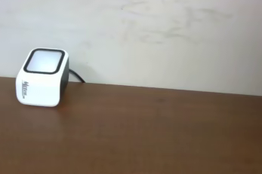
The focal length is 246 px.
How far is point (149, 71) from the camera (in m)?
0.629
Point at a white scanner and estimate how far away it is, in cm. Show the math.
Pixel: (43, 76)
Opposite edges: (18, 99), (68, 57)
Apparent size = sqrt((68 - 18)^2 + (99 - 57)^2) = 65 px
Actual size: about 14.1 cm
Depth = focal length * actual size / apparent size = 246 * 14.1 / 65 = 53.4 cm
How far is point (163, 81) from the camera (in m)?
0.642
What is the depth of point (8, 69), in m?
0.636
